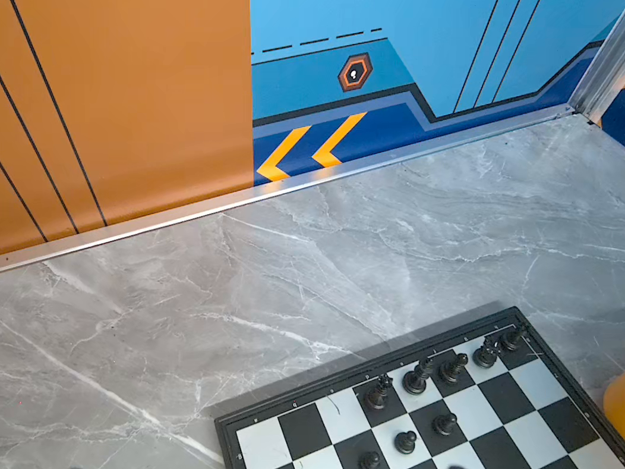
The depth gap between point (245, 404) and the farther point (444, 47) is 20.3 cm.
Looking through the camera, point (357, 265) is about 46.6 cm away.
The distance between the lens and point (416, 161) is 59.2 cm.
Looking through the camera, point (108, 336) is about 37.6 cm away.
The camera sees point (404, 8) at a depth of 48.7 cm.
From where the picture was taken, point (450, 336) is about 39.7 cm away.
